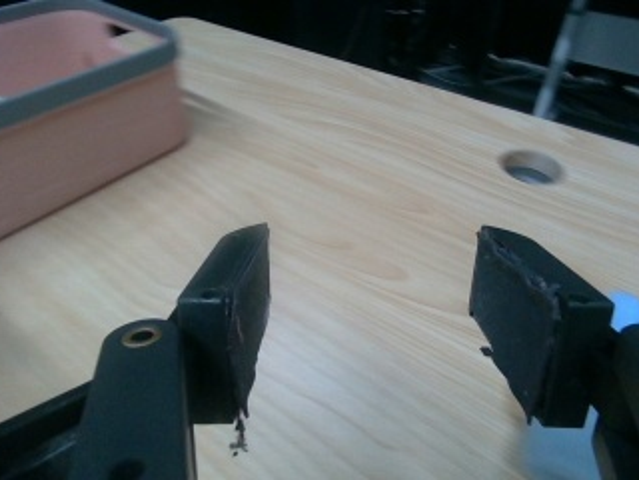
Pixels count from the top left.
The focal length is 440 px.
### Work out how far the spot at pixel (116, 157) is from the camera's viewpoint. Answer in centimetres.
33.7 cm

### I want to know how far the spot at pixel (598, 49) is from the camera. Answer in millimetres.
1324 mm

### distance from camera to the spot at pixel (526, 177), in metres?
0.342 m

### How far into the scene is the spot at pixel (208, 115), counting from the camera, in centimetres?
42.4 cm

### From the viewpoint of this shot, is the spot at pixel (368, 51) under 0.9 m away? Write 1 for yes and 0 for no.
0

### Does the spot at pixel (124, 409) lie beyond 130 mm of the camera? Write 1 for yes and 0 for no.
0

